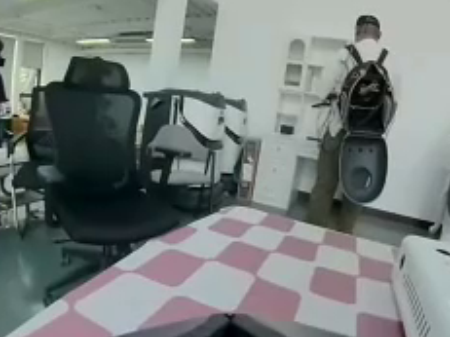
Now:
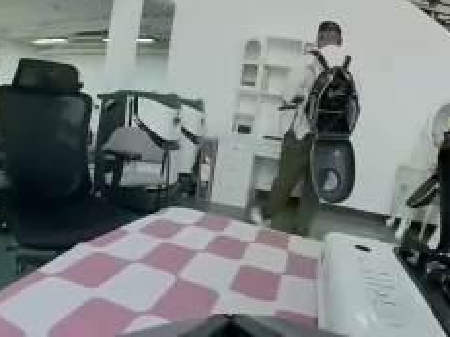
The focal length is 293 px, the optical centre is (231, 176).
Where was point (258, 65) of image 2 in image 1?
[301, 65]
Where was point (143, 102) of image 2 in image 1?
[188, 101]
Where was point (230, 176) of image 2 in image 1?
[272, 176]
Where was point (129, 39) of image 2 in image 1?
[173, 39]
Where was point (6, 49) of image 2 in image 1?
[50, 49]
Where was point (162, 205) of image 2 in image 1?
[210, 203]
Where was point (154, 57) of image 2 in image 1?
[197, 57]
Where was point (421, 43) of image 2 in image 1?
out of view
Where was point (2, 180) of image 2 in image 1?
[55, 174]
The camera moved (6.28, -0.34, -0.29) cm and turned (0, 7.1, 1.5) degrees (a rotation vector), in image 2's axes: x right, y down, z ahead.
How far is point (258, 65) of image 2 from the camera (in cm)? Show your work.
In image 1: (301, 65)
Lens distortion: too large to triangulate
Estimated depth ≈ 317.0 cm
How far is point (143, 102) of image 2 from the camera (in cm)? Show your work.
In image 1: (188, 101)
Lens distortion: small
Without the rotation = (188, 101) rotated by (0, -7.1, -1.5) degrees = (148, 101)
Disparity in x = 148 − 143 = 5 px, too small to triangulate
Estimated depth ≈ 238.1 cm
